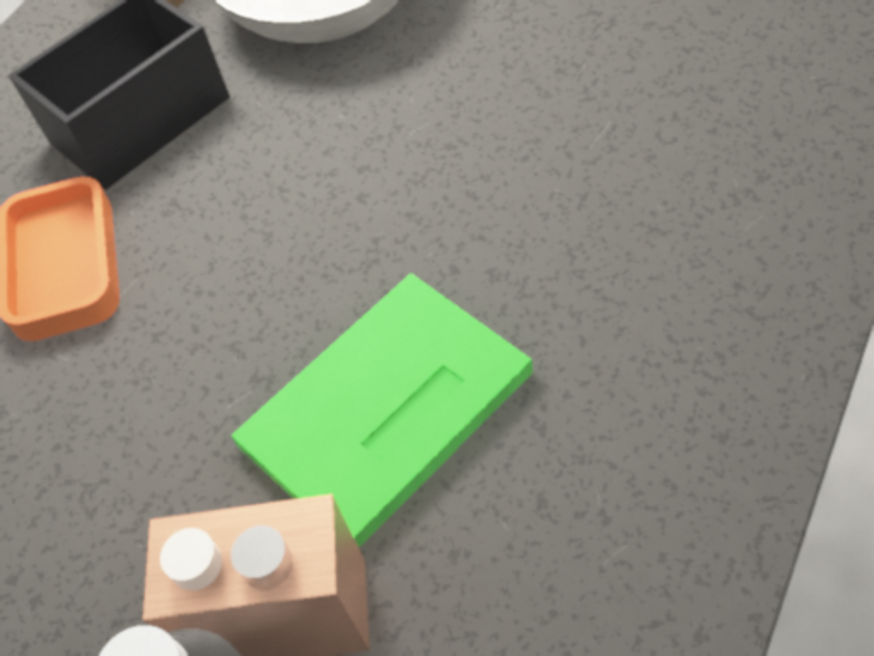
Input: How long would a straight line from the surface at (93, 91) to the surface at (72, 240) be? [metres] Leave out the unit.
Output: 0.123
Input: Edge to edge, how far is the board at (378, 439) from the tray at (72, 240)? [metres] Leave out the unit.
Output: 0.130
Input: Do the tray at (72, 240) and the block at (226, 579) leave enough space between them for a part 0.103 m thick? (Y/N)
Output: Y
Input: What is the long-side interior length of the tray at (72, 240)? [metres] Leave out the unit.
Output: 0.097
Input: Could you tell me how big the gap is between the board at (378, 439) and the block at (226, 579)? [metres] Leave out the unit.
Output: 0.004
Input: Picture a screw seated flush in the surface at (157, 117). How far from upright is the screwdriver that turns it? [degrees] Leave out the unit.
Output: 90
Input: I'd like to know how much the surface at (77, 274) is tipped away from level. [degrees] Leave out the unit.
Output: 0
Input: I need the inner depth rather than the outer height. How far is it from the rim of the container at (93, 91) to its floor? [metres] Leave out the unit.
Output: 0.059
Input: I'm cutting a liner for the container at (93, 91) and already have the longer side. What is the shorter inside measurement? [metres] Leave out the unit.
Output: 0.061
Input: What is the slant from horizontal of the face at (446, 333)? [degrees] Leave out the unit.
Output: 0
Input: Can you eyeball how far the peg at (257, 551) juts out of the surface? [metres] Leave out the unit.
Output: 0.015
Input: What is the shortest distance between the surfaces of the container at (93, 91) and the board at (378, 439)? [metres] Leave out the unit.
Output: 0.217
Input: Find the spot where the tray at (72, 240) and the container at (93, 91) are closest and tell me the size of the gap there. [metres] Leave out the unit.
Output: 0.006
